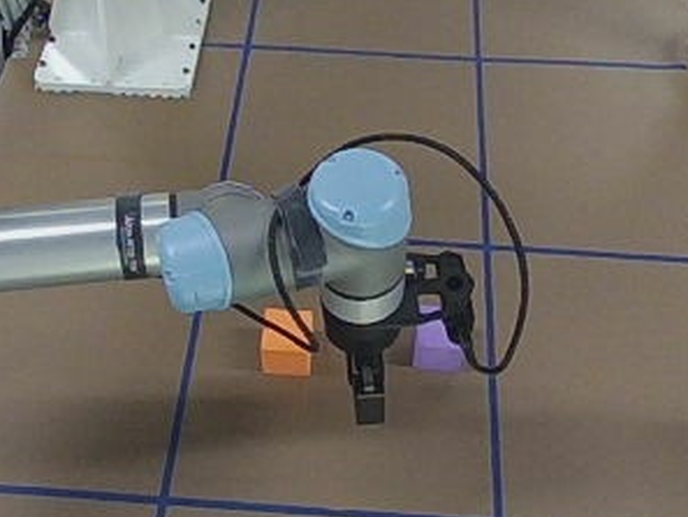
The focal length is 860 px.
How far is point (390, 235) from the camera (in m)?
0.64
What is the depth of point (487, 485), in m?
1.03
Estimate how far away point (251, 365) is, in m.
1.12
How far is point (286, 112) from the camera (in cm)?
138.7
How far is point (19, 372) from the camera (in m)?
1.12
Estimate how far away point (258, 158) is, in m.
1.33
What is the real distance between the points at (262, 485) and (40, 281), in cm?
41.7
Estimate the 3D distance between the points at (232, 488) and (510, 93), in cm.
78.8
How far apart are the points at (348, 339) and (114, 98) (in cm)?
80.8
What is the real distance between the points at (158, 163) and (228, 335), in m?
0.33
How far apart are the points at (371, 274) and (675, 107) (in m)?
0.94
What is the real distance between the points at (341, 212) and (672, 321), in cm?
72.4
